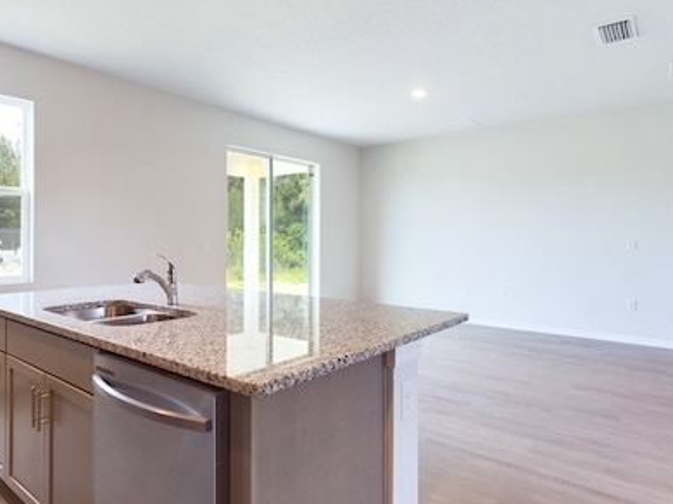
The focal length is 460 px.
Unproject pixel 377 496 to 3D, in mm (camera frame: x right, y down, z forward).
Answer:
(127, 788, 1551)

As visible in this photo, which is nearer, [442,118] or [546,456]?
[546,456]

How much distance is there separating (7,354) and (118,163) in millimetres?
2698

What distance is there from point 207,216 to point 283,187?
170 cm

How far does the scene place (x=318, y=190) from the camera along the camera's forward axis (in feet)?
23.0

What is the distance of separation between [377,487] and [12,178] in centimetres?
378

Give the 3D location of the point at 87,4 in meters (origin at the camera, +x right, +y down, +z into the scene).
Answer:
(-1.62, -1.61, 2.85)

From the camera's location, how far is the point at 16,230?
12.2ft

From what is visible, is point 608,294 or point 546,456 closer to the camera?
point 546,456

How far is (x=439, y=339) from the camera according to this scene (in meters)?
5.54

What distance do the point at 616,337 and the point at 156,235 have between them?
5.36m

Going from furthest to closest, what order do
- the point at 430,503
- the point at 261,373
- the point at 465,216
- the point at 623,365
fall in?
the point at 465,216
the point at 623,365
the point at 430,503
the point at 261,373

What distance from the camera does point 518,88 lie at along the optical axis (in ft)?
15.3

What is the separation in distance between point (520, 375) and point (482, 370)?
1.07 feet

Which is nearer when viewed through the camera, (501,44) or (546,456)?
(546,456)

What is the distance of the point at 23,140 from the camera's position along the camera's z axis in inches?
147

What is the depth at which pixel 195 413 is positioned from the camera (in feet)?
3.76

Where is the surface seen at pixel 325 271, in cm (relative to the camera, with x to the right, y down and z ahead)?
(-19, 28, 716)

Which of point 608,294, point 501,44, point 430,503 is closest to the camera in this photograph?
point 430,503

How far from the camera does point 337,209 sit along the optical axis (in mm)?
7379

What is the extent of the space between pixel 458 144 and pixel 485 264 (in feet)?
5.86

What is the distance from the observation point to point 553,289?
19.7ft

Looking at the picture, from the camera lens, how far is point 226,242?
215 inches
